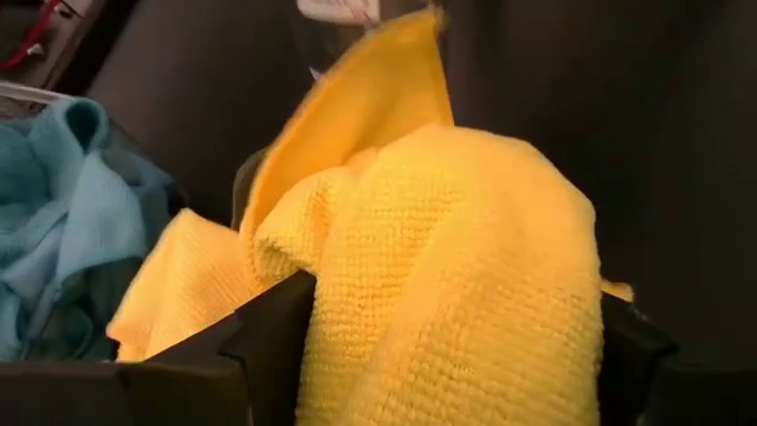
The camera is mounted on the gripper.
[INFO] range to the blue towel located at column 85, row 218 from gripper tips: 20.6 centimetres
[INFO] the yellow cloth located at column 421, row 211 distance from lens: 8.6 centimetres
